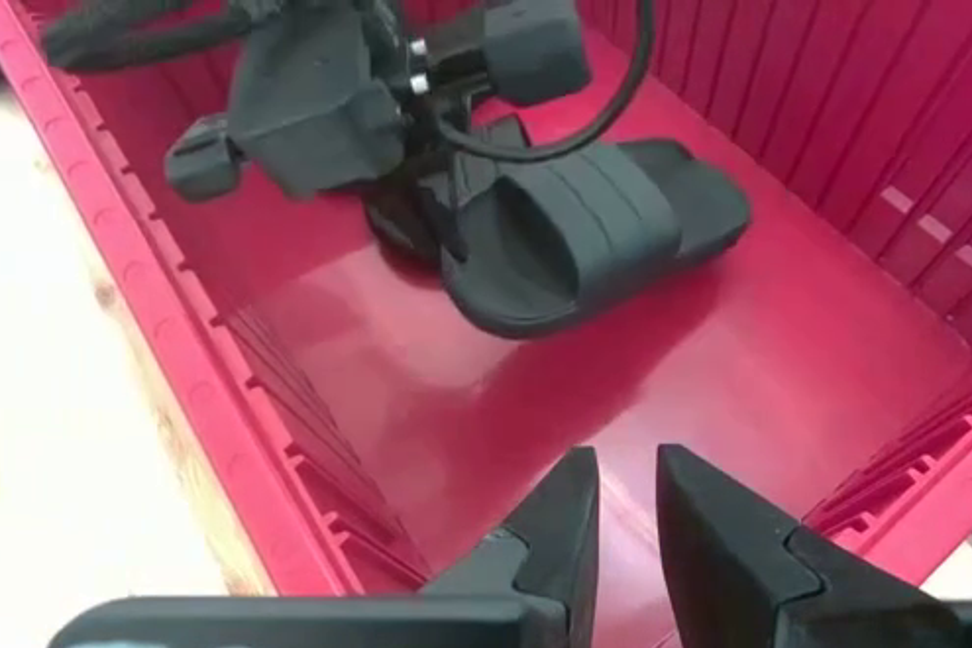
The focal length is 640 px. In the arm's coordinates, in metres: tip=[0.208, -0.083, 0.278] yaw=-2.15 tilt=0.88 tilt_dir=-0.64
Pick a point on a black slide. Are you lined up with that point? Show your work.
Black slide: pixel (586, 224)
Going straight down, the gripper lands at: (548, 645)
Gap right in the image ≈ 0.010 m
Gap up in the image ≈ 0.184 m
Image right, in the arm's axes = (cos(yaw), sin(yaw)) = (cos(-2.15), sin(-2.15)) = (-0.547, -0.837)
Image up, in the arm's axes = (-sin(yaw), cos(yaw)) = (0.837, -0.547)
Move = gap right × image right + gap up × image up = 0.010 × (-0.547, -0.837) + 0.184 × (0.837, -0.547) = (0.149, -0.109) m
New position = tip + move = (0.208, -0.083) + (0.149, -0.109) = (0.357, -0.192) m
Length of the move = √(0.149² + (-0.109)²) = 0.185 m
Lined up (within 0.02 m)? 0.185 ≥ 0.02, so no
